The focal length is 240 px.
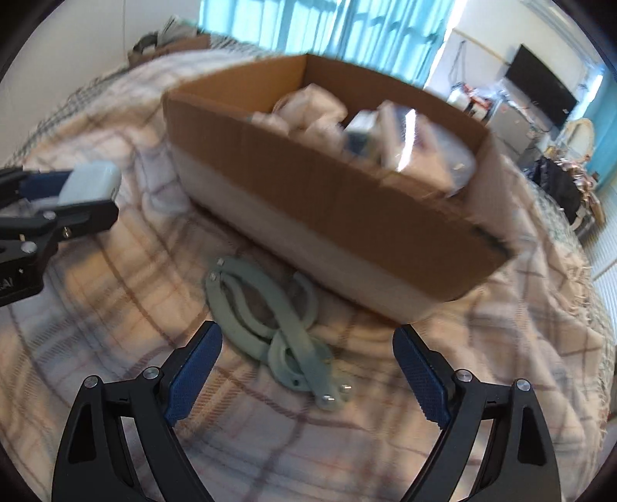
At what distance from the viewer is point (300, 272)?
0.169 m

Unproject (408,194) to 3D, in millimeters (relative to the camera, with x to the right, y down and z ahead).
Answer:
(36, -23, 79)

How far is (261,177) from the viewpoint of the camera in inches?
4.41

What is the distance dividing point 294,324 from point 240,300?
0.123ft

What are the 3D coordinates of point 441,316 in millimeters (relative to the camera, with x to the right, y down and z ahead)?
(105, 45, 164)

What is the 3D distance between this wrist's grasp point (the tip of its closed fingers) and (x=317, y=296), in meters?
0.037

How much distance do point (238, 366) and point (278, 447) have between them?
57 millimetres

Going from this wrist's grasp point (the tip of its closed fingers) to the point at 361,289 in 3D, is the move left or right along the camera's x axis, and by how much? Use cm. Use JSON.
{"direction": "right", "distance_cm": 3.1}

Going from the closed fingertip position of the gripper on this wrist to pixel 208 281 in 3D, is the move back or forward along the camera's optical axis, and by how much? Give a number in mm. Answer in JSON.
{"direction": "forward", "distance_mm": 25}

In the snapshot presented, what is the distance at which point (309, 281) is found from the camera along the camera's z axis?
16.8 centimetres

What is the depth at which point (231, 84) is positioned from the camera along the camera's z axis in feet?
0.517

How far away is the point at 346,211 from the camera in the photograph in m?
0.101

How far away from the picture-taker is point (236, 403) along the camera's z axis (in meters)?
0.116

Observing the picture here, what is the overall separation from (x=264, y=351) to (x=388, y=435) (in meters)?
0.092

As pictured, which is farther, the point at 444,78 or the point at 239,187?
the point at 444,78

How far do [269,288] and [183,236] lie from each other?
0.265ft

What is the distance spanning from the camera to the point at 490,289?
6.41 inches

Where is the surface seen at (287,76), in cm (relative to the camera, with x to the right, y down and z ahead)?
(-2.3, -20.4, 20.7)

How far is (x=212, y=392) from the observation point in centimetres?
11.8

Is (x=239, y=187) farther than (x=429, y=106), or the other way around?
(x=429, y=106)

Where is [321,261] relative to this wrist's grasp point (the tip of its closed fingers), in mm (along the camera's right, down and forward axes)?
(7, -35, 10)

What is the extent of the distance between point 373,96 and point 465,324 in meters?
0.237

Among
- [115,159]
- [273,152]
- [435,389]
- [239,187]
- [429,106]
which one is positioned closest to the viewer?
[435,389]

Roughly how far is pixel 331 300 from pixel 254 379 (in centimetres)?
7.5

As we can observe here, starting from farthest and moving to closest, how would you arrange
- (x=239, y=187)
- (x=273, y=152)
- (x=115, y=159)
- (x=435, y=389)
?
(x=115, y=159) > (x=239, y=187) > (x=273, y=152) > (x=435, y=389)

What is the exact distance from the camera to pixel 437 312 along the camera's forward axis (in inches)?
6.48

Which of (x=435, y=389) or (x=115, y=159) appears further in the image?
(x=115, y=159)
